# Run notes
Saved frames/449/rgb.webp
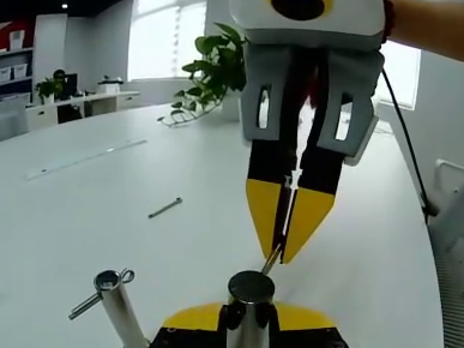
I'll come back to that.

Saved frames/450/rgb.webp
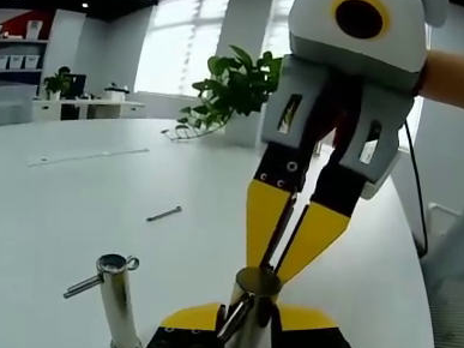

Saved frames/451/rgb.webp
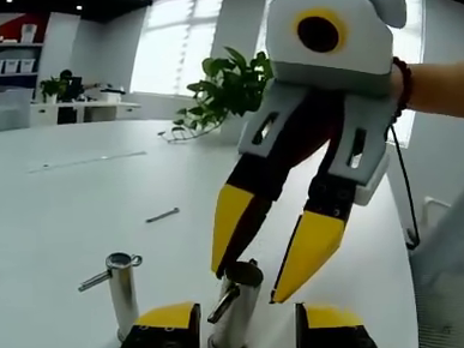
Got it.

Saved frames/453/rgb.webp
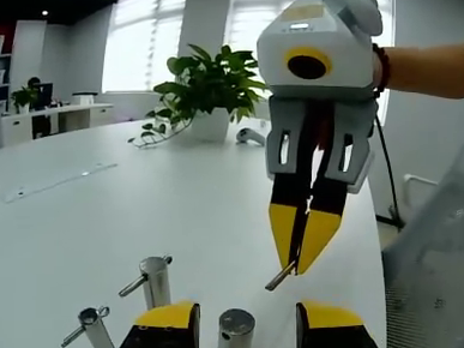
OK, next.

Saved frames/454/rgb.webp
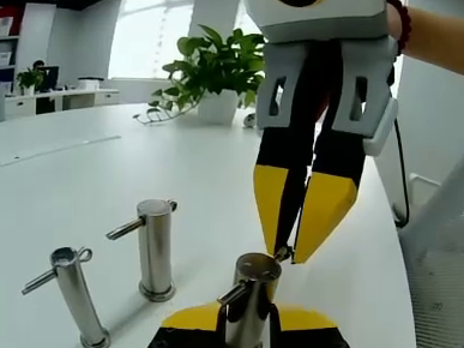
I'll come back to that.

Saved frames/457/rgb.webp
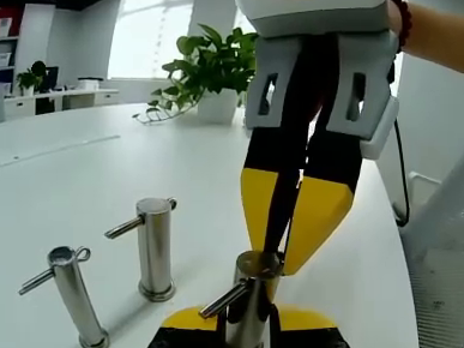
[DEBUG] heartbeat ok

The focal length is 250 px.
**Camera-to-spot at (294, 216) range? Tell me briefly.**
Roughly 0.107 metres.

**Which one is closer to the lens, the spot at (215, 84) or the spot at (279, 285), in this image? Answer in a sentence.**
The spot at (279, 285) sits closer.

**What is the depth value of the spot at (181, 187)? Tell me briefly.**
0.322 metres, roughly.

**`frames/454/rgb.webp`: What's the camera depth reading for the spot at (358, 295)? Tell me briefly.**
Roughly 0.169 metres.

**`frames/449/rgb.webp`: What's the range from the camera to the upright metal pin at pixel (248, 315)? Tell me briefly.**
Estimated at 0.096 metres.

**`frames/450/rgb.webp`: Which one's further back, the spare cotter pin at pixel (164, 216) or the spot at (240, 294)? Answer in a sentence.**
The spare cotter pin at pixel (164, 216) is the more distant one.

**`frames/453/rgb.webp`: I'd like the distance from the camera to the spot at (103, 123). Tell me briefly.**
Close to 2.950 metres.

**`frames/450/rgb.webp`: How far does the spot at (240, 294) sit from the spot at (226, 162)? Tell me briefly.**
Around 0.499 metres.

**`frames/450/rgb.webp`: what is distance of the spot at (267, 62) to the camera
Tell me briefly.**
0.853 metres, roughly.

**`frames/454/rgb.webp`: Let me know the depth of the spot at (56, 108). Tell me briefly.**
Estimated at 3.158 metres.

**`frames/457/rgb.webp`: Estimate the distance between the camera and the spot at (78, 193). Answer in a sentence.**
I'd estimate 0.261 metres.

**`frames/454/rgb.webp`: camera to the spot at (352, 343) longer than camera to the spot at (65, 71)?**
no

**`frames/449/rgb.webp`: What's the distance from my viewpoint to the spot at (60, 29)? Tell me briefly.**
Around 3.668 metres.

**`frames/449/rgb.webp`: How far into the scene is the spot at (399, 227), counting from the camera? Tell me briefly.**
Depth: 0.262 metres.

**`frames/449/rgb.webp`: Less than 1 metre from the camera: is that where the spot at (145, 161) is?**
yes

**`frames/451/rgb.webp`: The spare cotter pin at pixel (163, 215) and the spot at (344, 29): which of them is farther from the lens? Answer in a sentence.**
That would be the spare cotter pin at pixel (163, 215).

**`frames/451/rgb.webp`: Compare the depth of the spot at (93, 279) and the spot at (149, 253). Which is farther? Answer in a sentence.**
The spot at (149, 253) is further.

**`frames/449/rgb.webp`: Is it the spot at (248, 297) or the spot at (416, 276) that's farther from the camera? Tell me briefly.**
the spot at (416, 276)

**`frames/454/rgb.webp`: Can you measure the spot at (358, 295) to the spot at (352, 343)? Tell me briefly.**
Roughly 0.053 metres in a straight line.

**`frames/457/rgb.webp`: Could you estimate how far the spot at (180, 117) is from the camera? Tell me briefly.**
Depth: 0.938 metres.

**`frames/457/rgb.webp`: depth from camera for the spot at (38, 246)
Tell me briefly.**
0.162 metres or so.

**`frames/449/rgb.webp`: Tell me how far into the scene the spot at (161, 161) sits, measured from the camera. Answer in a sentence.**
The depth is 0.437 metres.

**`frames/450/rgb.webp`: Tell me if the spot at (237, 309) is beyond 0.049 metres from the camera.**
yes

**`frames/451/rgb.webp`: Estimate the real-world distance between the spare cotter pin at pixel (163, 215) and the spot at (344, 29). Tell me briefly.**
Just about 0.266 metres.

